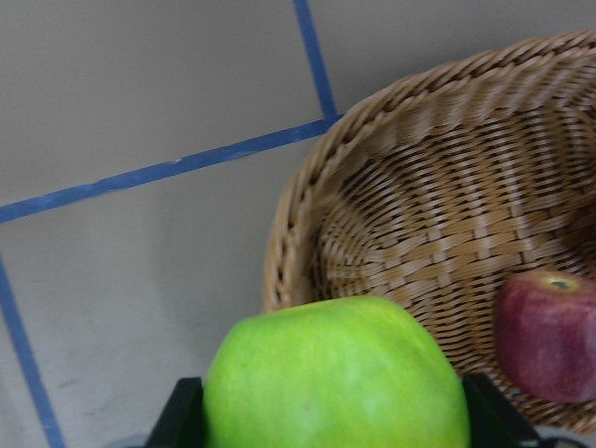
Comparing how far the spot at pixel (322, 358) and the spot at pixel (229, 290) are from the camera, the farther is the spot at pixel (229, 290).
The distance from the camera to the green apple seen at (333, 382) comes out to 0.132 m.
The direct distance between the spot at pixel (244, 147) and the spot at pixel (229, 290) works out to 0.098 m.
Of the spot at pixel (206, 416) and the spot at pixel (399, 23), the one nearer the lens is the spot at pixel (206, 416).
